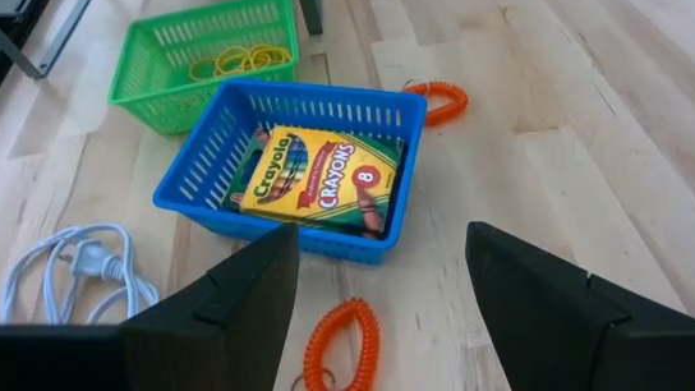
Input: is the gripper's straight-ahead path more than 50 mm wide of the blue basket @ (254, 104)? Return a boolean.
Output: true
Input: For lining up with the green basket @ (183, 37), which lateral direction is correct for the gripper?
Output: left
Input: do the fingertips overshoot the green basket @ (183, 37) when the gripper goes 200 mm forward? Return a boolean.
Output: false
Input: Say the robot moves its gripper 350 mm forward in the direction it's pointing. Would the fingertips end up short of where they'd be level with the blue basket @ (254, 104)? Return a boolean.
Output: false
Input: With the blue basket @ (254, 104) as the reference, is the green basket @ (183, 37) down or up on screen?
Output: up
